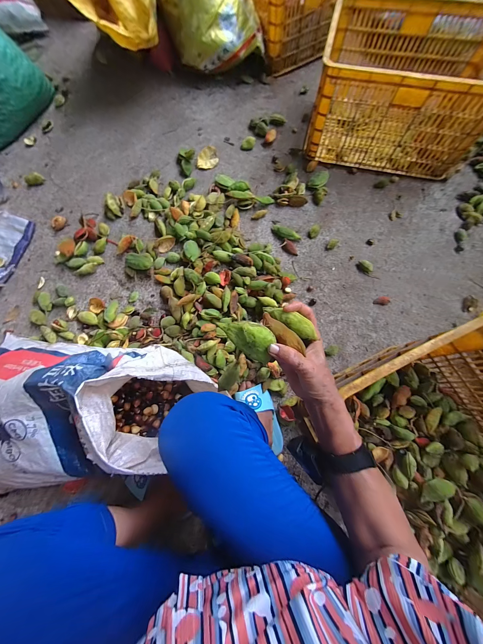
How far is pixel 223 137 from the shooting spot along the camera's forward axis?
108.6 centimetres

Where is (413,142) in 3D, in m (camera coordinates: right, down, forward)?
(0.646, -0.675, 0.863)

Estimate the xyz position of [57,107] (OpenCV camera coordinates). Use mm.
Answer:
(-941, -1096, 1173)

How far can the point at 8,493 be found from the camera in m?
0.713

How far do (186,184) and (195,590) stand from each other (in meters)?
1.126

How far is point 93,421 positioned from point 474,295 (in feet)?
3.964

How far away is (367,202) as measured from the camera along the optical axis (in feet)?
3.108

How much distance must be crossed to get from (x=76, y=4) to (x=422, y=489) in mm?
1926

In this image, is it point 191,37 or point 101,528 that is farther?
point 191,37

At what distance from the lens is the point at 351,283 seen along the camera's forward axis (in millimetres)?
846

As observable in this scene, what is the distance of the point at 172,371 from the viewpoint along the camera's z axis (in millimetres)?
539

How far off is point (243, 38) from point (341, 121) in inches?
26.81

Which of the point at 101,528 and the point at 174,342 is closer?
the point at 101,528

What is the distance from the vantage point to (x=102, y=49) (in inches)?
50.06

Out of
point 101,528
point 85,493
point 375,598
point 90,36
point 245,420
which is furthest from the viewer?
point 90,36

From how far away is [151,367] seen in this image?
0.542 m

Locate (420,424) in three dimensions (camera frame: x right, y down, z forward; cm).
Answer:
(46.0, 26.4, 59.0)

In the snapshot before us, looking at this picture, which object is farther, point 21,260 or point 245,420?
point 21,260

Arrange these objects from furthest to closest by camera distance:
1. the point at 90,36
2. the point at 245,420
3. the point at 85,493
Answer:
the point at 90,36, the point at 85,493, the point at 245,420

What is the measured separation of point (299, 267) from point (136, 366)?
65.4 centimetres

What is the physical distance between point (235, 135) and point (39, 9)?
145.4 centimetres

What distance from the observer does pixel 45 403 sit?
21.00 inches

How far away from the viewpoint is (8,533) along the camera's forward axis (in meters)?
0.332
